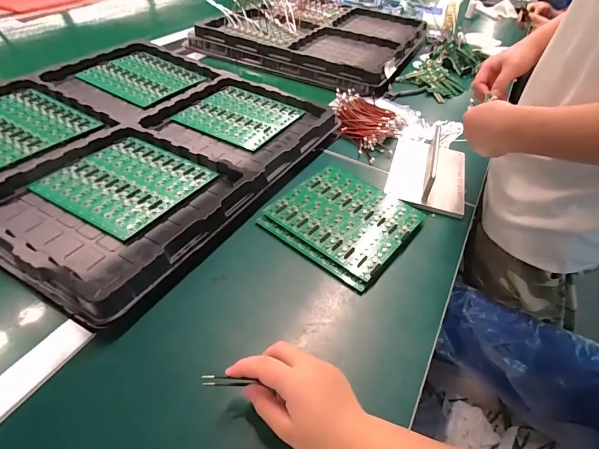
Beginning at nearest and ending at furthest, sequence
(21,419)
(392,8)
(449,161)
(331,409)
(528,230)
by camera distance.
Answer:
(331,409), (21,419), (528,230), (449,161), (392,8)

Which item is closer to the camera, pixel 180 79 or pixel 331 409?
pixel 331 409

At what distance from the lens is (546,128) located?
1.174 feet

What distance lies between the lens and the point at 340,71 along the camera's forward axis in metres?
0.834

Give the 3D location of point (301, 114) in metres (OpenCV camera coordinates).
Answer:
(0.007, -0.226, 0.713)

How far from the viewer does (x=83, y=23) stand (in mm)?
1420

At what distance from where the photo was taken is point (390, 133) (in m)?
0.697

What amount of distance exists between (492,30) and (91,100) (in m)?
1.571

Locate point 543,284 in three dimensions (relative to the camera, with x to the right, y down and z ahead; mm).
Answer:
(400, 98, 525)

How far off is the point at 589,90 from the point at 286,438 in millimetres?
489

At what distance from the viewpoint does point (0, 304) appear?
2.851ft

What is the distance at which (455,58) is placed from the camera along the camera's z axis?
0.992 m

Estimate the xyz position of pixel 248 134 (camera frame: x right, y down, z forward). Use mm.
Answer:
(-90, -167, 657)

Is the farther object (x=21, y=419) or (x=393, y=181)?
(x=393, y=181)

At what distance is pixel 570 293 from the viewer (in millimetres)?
524

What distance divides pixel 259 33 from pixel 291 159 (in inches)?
22.29

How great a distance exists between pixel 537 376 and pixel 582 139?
1.571 ft

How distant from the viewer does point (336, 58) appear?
3.026ft

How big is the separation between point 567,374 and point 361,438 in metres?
0.506

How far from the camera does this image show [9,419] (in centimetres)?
36.1

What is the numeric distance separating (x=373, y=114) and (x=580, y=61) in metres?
0.404

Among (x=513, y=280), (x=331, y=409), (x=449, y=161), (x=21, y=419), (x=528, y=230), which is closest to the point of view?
(x=331, y=409)

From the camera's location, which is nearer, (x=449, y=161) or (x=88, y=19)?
(x=449, y=161)
